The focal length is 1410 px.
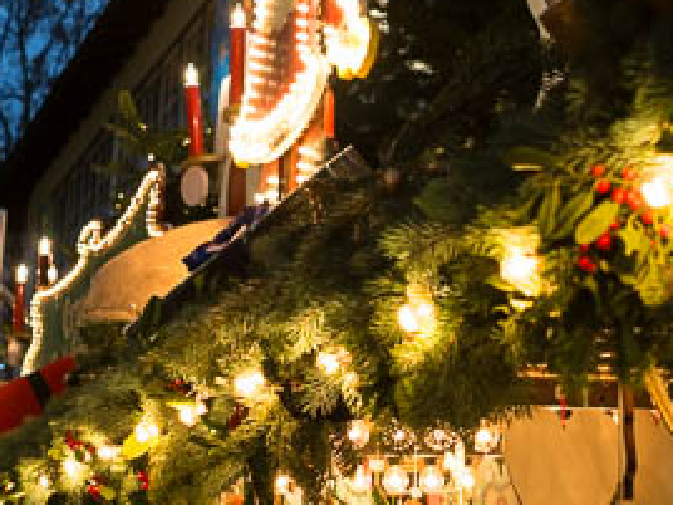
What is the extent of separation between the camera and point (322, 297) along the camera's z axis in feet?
11.4

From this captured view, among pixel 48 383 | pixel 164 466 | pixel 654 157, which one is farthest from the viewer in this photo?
pixel 48 383

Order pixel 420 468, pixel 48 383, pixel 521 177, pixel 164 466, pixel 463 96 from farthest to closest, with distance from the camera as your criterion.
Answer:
pixel 48 383 > pixel 420 468 > pixel 164 466 > pixel 463 96 > pixel 521 177

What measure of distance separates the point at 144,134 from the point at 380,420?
7575mm

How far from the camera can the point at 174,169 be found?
37.9 feet

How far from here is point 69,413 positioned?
5.72m

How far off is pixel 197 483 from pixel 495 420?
194 centimetres

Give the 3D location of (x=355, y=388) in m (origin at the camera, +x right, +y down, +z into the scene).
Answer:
(0.05, 0.34, 3.49)

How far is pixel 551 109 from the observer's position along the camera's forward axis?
2.75 metres

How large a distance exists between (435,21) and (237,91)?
140 cm

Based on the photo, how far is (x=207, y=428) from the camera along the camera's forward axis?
453 centimetres

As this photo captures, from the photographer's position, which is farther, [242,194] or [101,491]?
[242,194]

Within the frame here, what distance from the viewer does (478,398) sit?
300cm

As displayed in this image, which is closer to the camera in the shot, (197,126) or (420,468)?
(420,468)

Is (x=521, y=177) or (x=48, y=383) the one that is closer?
(x=521, y=177)

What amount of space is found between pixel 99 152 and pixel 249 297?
2105cm

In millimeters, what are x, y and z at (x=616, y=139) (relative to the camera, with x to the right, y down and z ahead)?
(470, -190, 2359)

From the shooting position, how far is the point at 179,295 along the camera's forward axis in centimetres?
524

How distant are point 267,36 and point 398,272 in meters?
6.00

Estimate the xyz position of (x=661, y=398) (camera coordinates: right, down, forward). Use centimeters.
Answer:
(80, 36, 343)

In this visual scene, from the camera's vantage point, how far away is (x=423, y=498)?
22.0ft

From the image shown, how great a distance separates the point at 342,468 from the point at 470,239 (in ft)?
5.30

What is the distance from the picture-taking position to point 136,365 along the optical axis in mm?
5044
